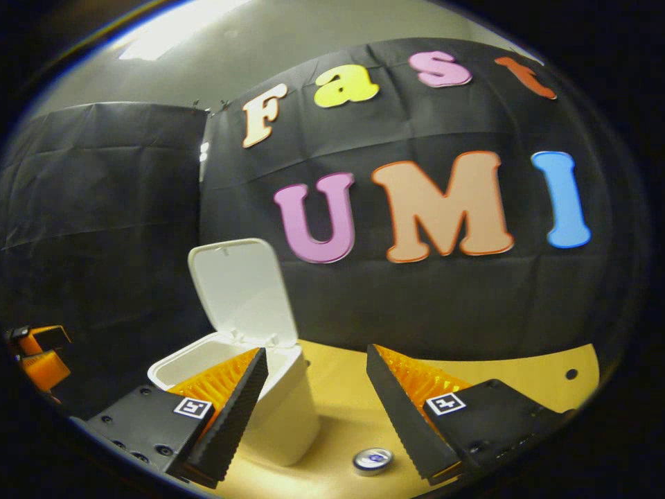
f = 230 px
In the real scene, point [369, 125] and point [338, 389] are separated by 0.829 m, point to point.
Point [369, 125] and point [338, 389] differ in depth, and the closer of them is point [338, 389].
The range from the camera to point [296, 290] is 0.788 m.
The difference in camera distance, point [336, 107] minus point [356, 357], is 0.114 m.
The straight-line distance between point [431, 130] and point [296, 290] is 0.740 m.
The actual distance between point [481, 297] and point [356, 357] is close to 0.390 m.
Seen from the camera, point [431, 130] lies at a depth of 0.529 m.
